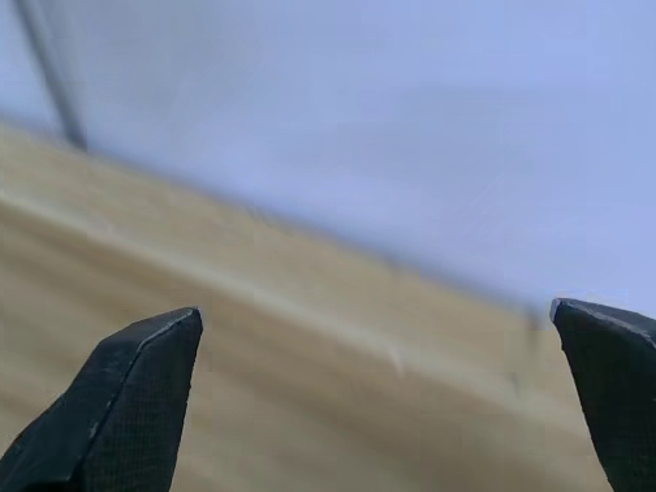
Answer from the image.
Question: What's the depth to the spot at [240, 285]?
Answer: 258 millimeters

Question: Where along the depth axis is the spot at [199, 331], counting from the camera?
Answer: 104 millimeters

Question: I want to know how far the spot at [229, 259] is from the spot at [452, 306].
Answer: 120 millimeters

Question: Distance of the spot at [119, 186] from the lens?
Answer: 299 millimeters

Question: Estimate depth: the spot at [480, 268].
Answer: 259 millimeters

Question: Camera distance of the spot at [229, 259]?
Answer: 270 millimeters

